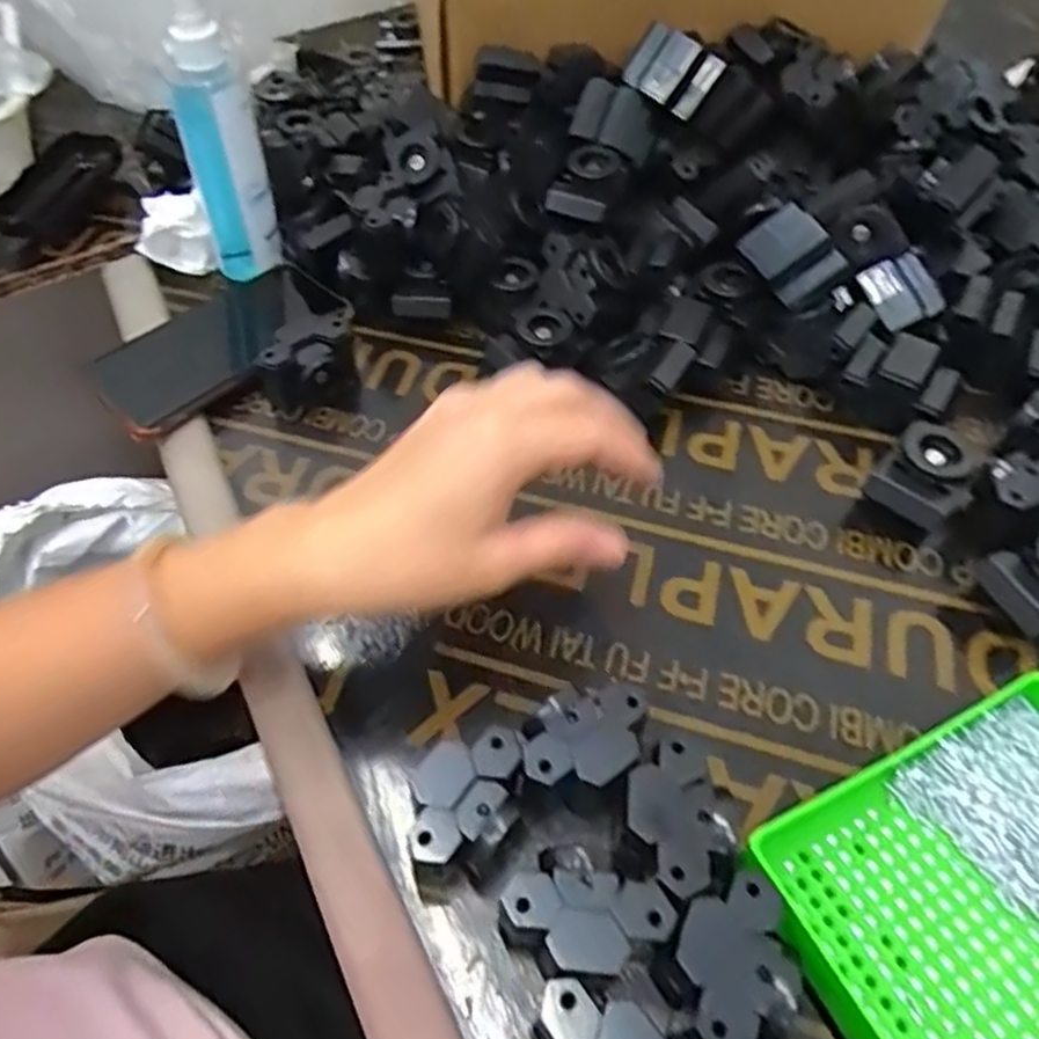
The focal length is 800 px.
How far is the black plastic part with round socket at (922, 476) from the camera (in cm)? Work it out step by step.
Opposite edges: (952, 430), (901, 518)
Physical size ≈ 5.2 cm
Size in the image = √((952 - 901)² + (518 - 430)²) = 102 px
Depth = focal length × physical size / size in the image = 800 × 5.2 / 102 = 40.8 cm
